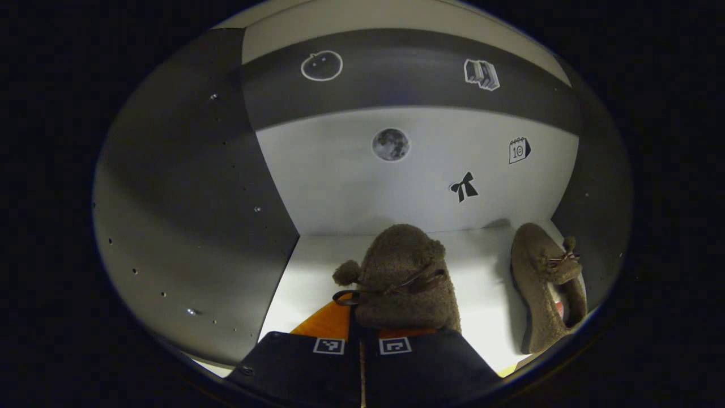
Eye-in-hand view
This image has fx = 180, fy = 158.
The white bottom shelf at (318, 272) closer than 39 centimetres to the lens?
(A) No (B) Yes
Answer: B
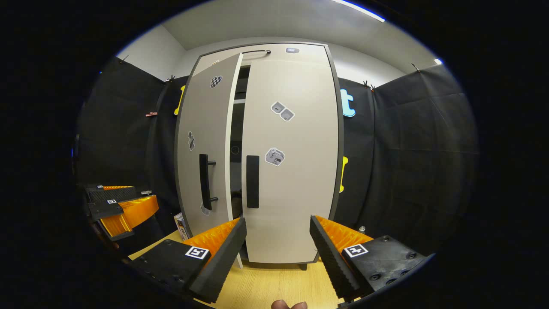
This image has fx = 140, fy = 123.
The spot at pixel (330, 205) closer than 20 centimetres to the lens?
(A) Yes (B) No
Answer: B
